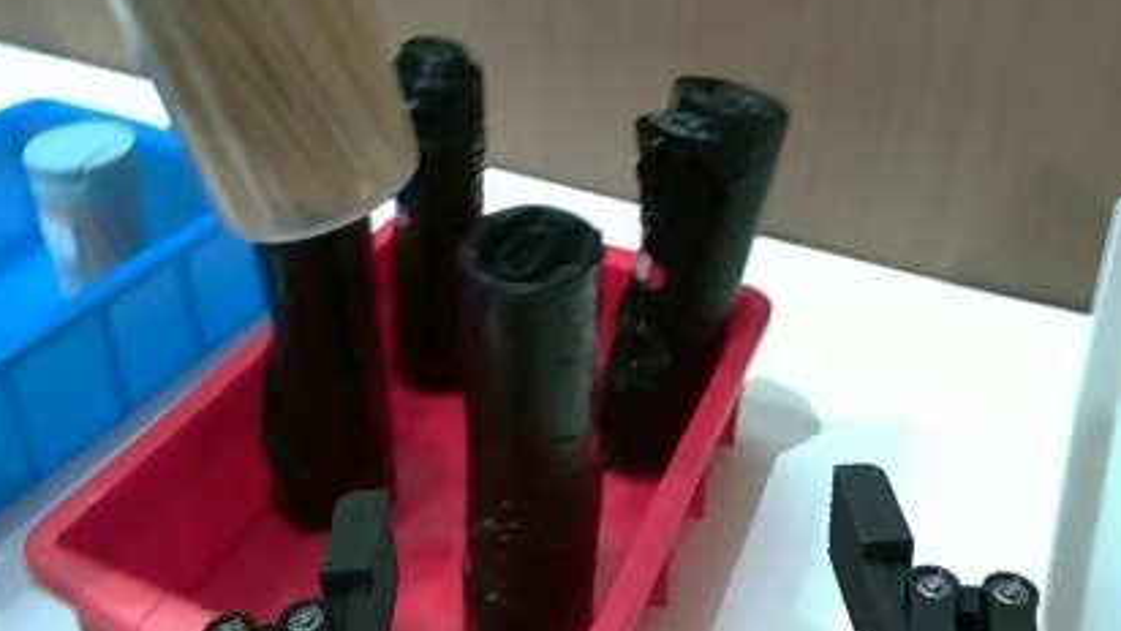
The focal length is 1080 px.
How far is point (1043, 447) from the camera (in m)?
0.49
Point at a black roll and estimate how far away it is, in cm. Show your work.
Location: (529, 257)
Endpoints: (469, 436), (594, 436)
Span in pixels = 594 - 469 = 125 px
Real span: about 3.8 cm
Depth = focal length * real span / span in pixels = 1080 * 3.8 / 125 = 32.8 cm
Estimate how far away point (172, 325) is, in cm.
48.0
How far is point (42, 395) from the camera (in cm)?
41.8
